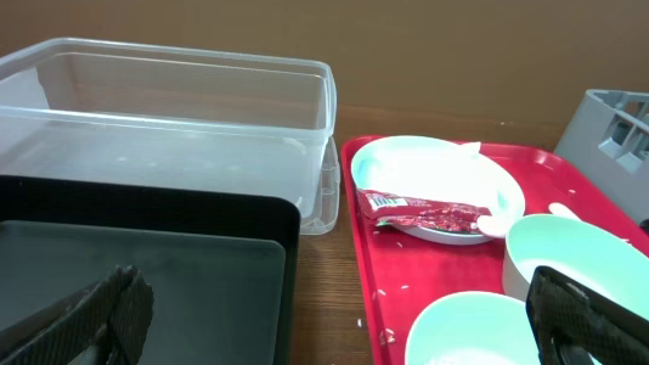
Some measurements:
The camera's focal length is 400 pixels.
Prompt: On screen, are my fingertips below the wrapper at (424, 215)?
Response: yes

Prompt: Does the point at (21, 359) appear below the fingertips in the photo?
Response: yes

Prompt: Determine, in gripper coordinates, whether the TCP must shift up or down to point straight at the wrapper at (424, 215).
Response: down

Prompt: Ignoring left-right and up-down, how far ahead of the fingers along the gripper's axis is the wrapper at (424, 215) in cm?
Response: 21.9 cm

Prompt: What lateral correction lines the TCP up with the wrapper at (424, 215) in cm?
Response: right: 7.6 cm

